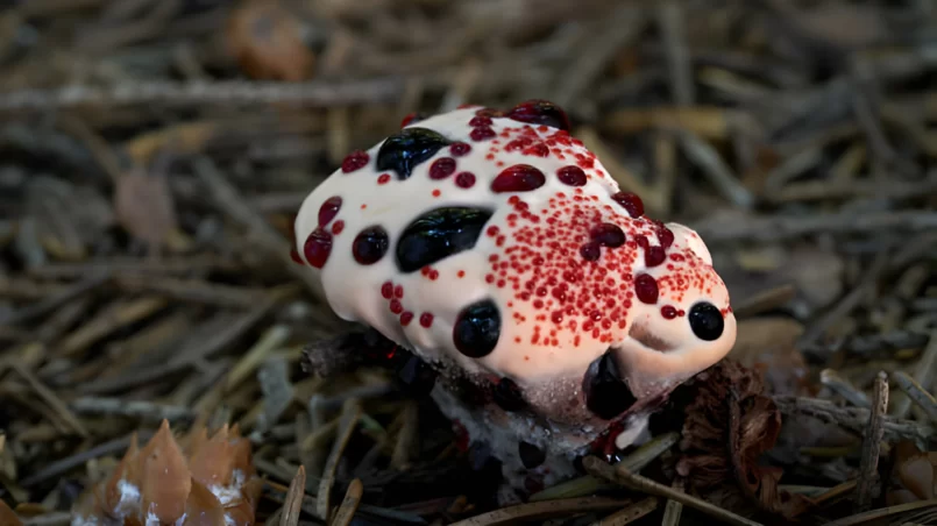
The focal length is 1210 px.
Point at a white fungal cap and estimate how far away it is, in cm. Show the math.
Pixel: (512, 255)
Opposite edges: (313, 192), (732, 321)
Apparent size = sqrt((732 - 313)^2 + (321 - 192)^2) = 438 px
True size ≈ 3.9 cm
Distance = focal length * true size / apparent size = 1210 * 3.9 / 438 = 10.8 cm
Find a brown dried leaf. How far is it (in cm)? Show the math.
Pixel: (733, 439)
Opposite edges: (709, 369), (762, 509)
Apparent size = sqrt((762 - 709)^2 + (509 - 369)^2) = 150 px
True size ≈ 1.4 cm
Distance = focal length * true size / apparent size = 1210 * 1.4 / 150 = 11.3 cm
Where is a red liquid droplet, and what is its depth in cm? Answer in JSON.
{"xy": [518, 179], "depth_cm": 11.0}
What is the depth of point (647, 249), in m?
0.11
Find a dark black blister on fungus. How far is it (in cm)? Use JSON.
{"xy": [439, 236], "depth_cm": 10.7}
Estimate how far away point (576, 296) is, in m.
0.10
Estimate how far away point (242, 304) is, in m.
0.16
